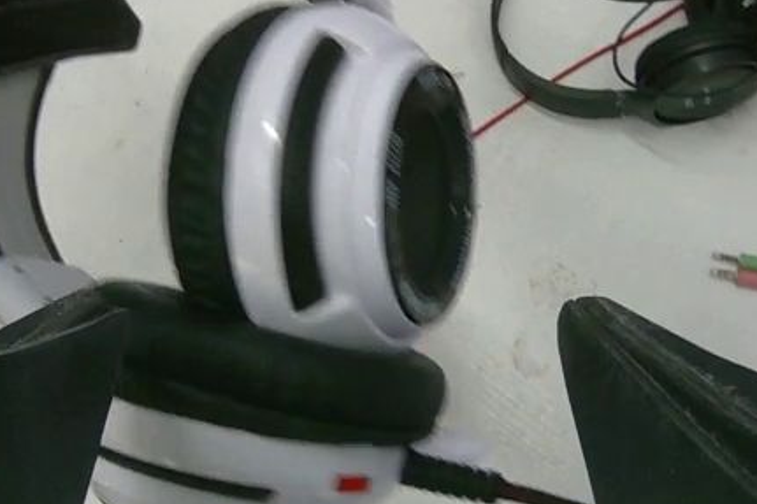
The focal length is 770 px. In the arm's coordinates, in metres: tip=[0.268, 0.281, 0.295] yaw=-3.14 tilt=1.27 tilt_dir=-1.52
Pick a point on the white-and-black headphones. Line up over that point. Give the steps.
White-and-black headphones: at (278, 397)
Going straight down, the gripper lands at: (355, 335)
Error right in the picture ≈ -0.016 m
Error up in the picture ≈ -0.014 m
Picture right, in the arm's axes = (cos(yaw), sin(yaw)) = (cos(-3.14), sin(-3.14)) = (-1.000, -0.002)
Picture up, in the arm's axes = (-sin(yaw), cos(yaw)) = (0.002, -1.000)
Move = error right × picture right + error up × picture up = -0.016 × (-1.000, -0.002) + (-0.014) × (0.002, -1.000) = (0.016, 0.014) m
Target = tip + move = (0.268, 0.281) + (0.016, 0.014) = (0.284, 0.295) m
Distance to move = √(0.016² + 0.014²) = 0.021 m
Lined up to begin with (within 0.02 m)? 0.021 ≥ 0.02, so no
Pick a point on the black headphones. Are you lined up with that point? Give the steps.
Black headphones: at (701, 65)
Going straight down, the gripper lands at: (355, 335)
Error right in the picture ≈ 0.159 m
Error up in the picture ≈ 0.188 m
Picture right, in the arm's axes = (cos(yaw), sin(yaw)) = (cos(-3.14), sin(-3.14)) = (-1.000, -0.002)
Picture up, in the arm's axes = (-sin(yaw), cos(yaw)) = (0.002, -1.000)
Move = error right × picture right + error up × picture up = 0.159 × (-1.000, -0.002) + 0.188 × (0.002, -1.000) = (-0.159, -0.188) m
Target = tip + move = (0.268, 0.281) + (-0.159, -0.188) = (0.109, 0.093) m
Distance to move = √((-0.159)² + (-0.188)²) = 0.246 m
Lined up (within 0.02 m)? 0.246 ≥ 0.02, so no
